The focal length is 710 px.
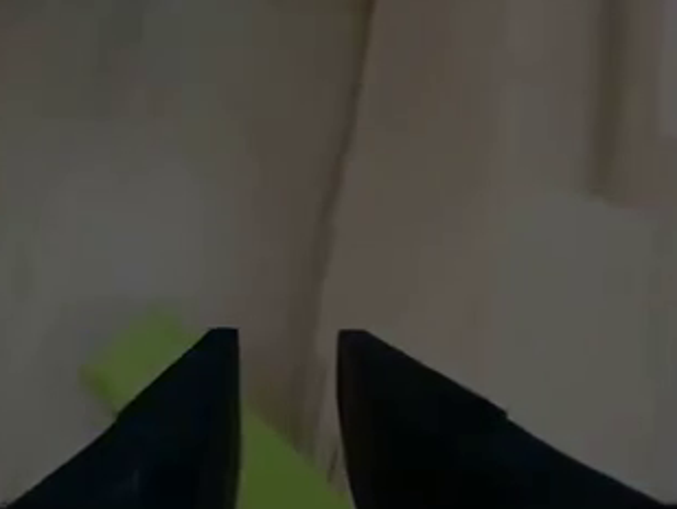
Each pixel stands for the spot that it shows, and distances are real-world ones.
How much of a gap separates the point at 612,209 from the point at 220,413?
0.17 meters

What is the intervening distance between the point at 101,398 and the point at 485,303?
0.345 feet

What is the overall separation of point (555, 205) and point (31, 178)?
148mm

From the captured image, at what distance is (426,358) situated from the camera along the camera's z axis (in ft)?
0.64

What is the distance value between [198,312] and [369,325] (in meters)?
0.04

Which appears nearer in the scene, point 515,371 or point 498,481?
point 498,481

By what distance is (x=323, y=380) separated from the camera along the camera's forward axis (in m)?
0.19

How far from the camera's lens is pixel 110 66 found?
0.634 ft

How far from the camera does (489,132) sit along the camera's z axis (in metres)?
0.22

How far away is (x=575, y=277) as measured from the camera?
0.694 feet

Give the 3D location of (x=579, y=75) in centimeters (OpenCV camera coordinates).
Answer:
(7.3, -5.5, 23.1)

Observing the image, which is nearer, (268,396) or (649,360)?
(268,396)

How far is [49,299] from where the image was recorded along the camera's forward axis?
0.17 m

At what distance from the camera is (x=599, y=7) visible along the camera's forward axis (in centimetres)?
24.0

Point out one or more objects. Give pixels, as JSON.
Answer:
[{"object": "block", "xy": [250, 464]}]

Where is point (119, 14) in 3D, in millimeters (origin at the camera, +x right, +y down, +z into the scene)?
(-64, -70, 198)

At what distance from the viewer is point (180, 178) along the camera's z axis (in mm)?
190

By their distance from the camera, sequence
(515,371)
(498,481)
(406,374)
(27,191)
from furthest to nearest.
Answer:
1. (515,371)
2. (27,191)
3. (406,374)
4. (498,481)
